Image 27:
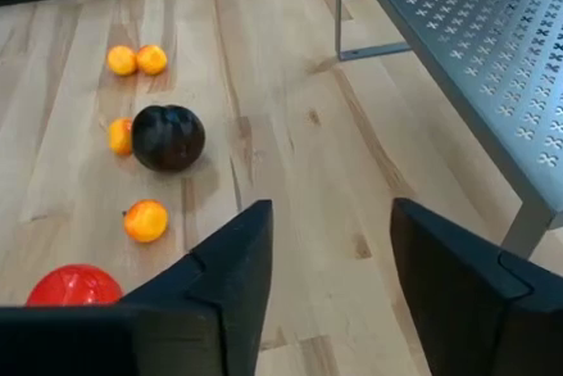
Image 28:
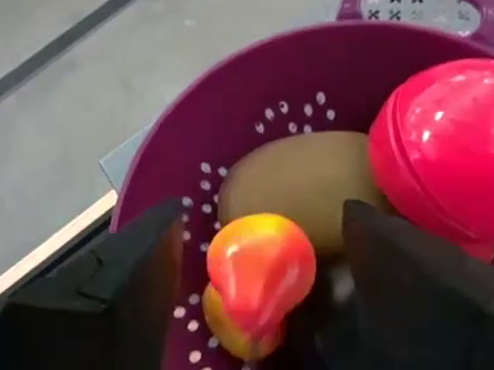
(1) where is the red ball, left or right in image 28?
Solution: right
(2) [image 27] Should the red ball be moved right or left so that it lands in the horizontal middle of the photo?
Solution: right
